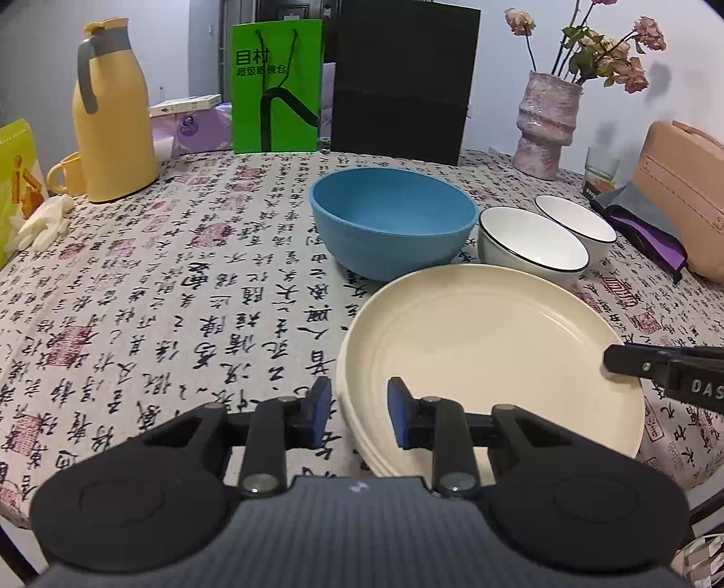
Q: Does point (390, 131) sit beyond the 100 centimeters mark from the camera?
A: No.
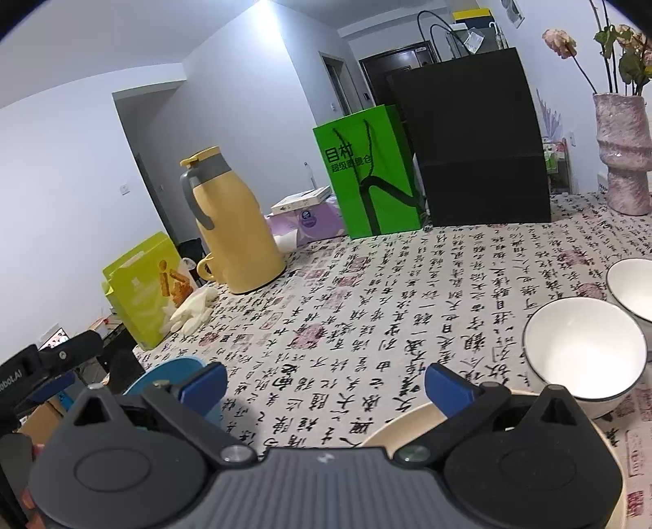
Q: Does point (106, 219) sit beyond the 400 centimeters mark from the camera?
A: No.
